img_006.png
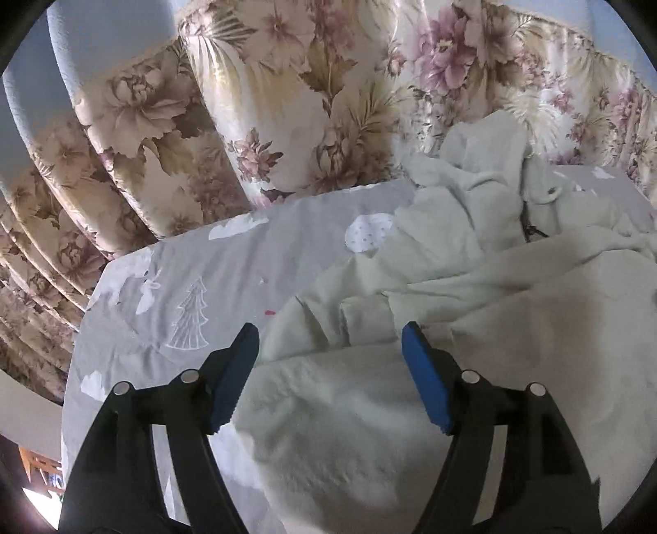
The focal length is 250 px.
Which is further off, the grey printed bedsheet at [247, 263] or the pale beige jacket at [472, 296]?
the grey printed bedsheet
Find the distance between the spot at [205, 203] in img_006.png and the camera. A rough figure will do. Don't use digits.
three hundred sixty-two millimetres
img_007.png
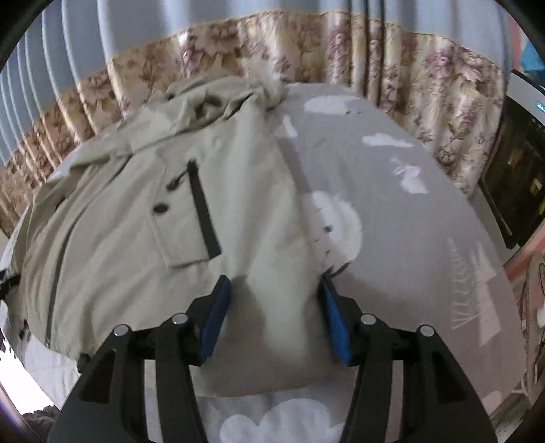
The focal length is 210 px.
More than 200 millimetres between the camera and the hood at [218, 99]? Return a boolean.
true
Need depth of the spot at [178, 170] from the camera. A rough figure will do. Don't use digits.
two hundred eleven millimetres
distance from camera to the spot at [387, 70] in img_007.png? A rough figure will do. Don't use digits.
four hundred forty-three millimetres
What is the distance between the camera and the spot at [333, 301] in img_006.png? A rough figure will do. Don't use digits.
one hundred fifty-eight millimetres
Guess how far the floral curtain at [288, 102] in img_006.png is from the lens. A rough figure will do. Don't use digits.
two hundred nineteen millimetres
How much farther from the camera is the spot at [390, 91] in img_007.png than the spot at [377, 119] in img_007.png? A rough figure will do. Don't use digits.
one hundred eighty-eight millimetres
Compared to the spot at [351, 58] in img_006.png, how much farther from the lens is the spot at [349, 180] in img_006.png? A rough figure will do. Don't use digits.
one hundred nine millimetres
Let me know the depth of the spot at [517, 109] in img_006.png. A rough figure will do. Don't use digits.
two hundred eighty-two millimetres
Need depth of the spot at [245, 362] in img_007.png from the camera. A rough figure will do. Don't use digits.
ninety-five millimetres
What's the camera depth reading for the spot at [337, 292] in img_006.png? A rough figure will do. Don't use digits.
one hundred sixty-one millimetres
